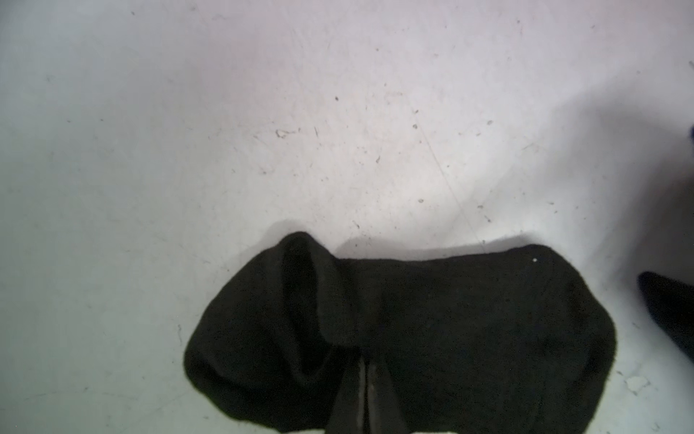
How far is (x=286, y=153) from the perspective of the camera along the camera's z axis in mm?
97

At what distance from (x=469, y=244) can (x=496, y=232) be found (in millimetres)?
12

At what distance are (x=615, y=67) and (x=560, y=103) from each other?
27 millimetres

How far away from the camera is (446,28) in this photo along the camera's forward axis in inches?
3.82

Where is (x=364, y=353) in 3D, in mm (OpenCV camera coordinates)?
(2, 43, 83)

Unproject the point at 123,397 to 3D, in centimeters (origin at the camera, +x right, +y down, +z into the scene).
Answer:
(-9.3, 6.7, 9.6)

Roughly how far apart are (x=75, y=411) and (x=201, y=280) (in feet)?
0.225

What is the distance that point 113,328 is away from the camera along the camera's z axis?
9.6cm

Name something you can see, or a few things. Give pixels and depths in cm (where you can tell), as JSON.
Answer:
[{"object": "plain black fabric sock", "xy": [432, 320]}, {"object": "white marble table", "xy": [337, 112], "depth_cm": 9.7}]

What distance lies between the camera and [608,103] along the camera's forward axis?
9.7 centimetres

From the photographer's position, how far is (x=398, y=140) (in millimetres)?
97

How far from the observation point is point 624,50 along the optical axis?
9.8 centimetres

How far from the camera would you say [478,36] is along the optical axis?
3.82 inches

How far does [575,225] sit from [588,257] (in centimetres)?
1.3

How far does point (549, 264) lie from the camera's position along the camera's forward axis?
91 millimetres
